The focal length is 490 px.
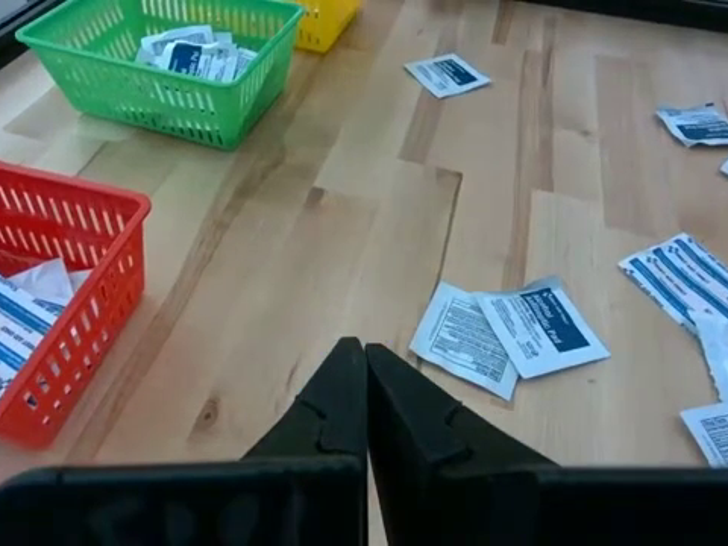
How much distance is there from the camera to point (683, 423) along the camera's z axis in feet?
0.744

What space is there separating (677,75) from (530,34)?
0.403ft

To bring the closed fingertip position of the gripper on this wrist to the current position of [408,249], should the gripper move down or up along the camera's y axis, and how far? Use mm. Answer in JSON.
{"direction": "up", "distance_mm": 33}

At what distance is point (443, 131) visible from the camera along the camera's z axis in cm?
35.0

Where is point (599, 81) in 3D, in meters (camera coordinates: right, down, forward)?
(0.187, -0.153, 0.407)

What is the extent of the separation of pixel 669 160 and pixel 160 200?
33.6 centimetres

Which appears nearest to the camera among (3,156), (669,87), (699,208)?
(3,156)

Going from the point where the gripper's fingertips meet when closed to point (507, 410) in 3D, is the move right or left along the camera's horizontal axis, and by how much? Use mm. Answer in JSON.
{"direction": "right", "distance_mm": 62}

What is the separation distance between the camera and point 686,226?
309 mm

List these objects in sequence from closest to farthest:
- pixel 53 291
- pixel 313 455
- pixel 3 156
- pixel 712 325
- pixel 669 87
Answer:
1. pixel 313 455
2. pixel 53 291
3. pixel 712 325
4. pixel 3 156
5. pixel 669 87

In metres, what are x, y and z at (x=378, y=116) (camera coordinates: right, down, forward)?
(0.010, -0.113, 0.356)

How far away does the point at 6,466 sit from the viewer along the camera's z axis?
185mm

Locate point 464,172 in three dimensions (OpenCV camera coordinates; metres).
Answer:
(0.064, -0.065, 0.324)

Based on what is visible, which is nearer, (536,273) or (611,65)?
(536,273)

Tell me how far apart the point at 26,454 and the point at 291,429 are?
185 mm

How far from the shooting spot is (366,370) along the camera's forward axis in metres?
0.089

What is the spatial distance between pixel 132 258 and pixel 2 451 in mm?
95

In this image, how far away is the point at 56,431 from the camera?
194 millimetres

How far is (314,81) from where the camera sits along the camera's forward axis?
1.241 feet

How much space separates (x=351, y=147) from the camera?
1.085 ft

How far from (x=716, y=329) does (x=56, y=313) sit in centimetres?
32.2

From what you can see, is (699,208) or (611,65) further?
(611,65)

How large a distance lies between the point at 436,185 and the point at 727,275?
167 mm

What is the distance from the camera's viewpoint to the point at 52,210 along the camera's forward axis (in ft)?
0.722

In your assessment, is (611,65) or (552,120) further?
(611,65)

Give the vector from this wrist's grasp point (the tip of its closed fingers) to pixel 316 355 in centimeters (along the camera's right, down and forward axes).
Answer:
(-2.4, 1.9, 12.1)

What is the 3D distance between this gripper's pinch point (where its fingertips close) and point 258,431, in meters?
0.116
